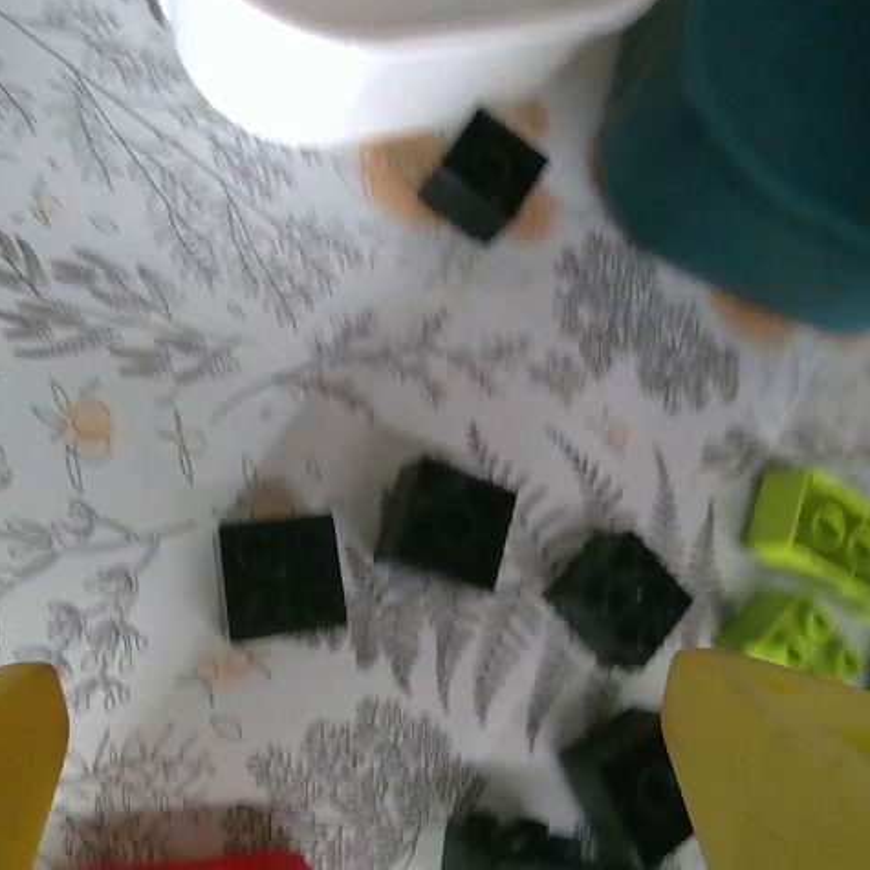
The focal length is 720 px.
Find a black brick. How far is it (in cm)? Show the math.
Position in the image: (281, 574)
Edge pixels: (222, 584), (338, 569)
Apparent size = √((338 - 222)² + (584 - 569)²) = 117 px
Real size ≈ 3.1 cm
Depth = focal length × real size / apparent size = 720 × 3.1 / 117 = 19.1 cm
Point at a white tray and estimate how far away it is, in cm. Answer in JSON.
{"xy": [381, 65], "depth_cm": 19.1}
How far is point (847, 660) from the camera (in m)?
0.231
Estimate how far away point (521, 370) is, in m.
0.246
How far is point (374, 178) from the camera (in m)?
0.247
